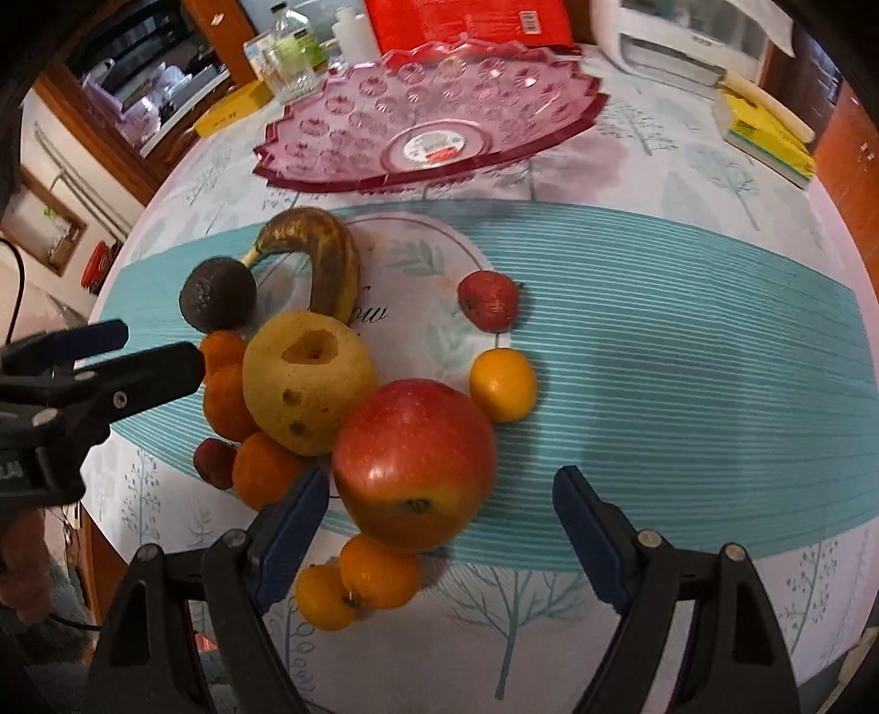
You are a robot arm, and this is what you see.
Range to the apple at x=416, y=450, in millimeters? Around 110mm.
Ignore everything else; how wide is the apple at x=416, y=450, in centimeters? Looks like 5.9cm.
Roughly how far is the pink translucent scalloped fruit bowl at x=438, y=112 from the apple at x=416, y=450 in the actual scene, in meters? My estimate is 0.321m.
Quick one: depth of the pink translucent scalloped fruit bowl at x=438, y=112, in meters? It's about 0.256m away.
